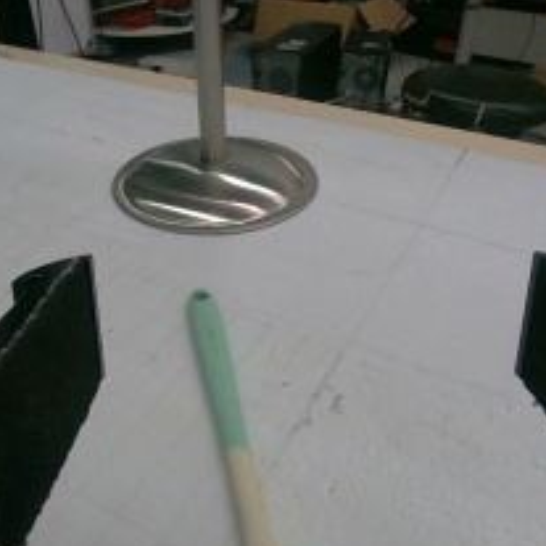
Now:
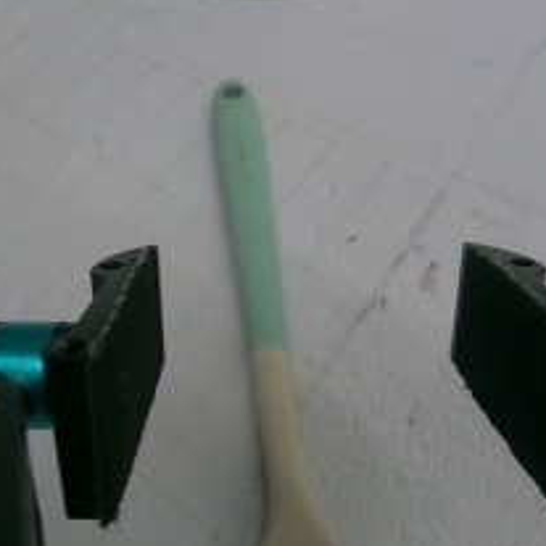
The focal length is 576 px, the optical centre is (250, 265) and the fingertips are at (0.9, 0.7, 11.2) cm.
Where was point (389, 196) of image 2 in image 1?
[307, 356]
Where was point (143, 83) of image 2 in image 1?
[139, 292]
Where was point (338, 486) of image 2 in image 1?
[289, 532]
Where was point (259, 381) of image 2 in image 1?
[232, 472]
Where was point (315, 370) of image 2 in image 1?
[267, 464]
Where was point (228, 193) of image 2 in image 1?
[202, 360]
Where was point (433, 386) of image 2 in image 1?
[344, 467]
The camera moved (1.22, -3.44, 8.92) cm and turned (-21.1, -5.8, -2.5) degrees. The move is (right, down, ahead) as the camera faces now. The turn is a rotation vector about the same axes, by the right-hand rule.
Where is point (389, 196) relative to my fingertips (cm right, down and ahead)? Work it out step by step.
In image 1: (307, 356)
Lens distortion: small
With the camera's turn undone = (307, 356) rotated by (21.1, 5.8, 2.5) degrees = (369, 145)
Shift in y = 145 − 196 = -51 px
Pixels from centre = 145 − 265 = -120 px
Depth = (focal length × move down − pixels from centre × move ahead) / shift = (576 × (-3.44) − (-120) × 8.92) / (-51) = (-1981.44 − (-1070.4)) / (-51) = -911.04 / (-51) = 17.9 cm
Right of the camera = (x − centre x) × depth / focal length = (389 − 250) × 17.9 / 576 = 4.3 cm
Down from the camera = (y − centre y) × depth / focal length = (196 − 265) × 17.9 / 576 = -2.1 cm
From the fingertips = (right, down, depth) − fingertips = (4.3, -2.1, 17.9) − (0.9, 0.7, 11.2) = (3.4, -2.8, 6.7) cm
Between the fingers? no
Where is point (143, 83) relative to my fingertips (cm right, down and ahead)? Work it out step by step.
In image 1: (139, 292)
Lens distortion: small
With the camera's turn undone = (139, 292) rotated by (21.1, 5.8, 2.5) degrees = (199, 70)
Shift in x = 199 − 143 = 56 px
Pixels from centre = 199 − 250 = -51 px
Depth = (focal length × move right − pixels from centre × move ahead) / shift = (576 × 1.22 − (-51) × 8.92) / 56 = (702.72 − (-454.92)) / 56 = 1157.64 / 56 = 20.7 cm
Right of the camera = (x − centre x) × depth / focal length = (143 − 250) × 20.7 / 576 = -3.8 cm
Down from the camera = (y − centre y) × depth / focal length = (83 − 265) × 20.7 / 576 = -6.5 cm
From the fingertips = (right, down, depth) − fingertips = (-3.8, -6.5, 20.7) − (0.9, 0.7, 11.2) = (-4.7, -7.2, 9.5) cm
Between the fingers? no
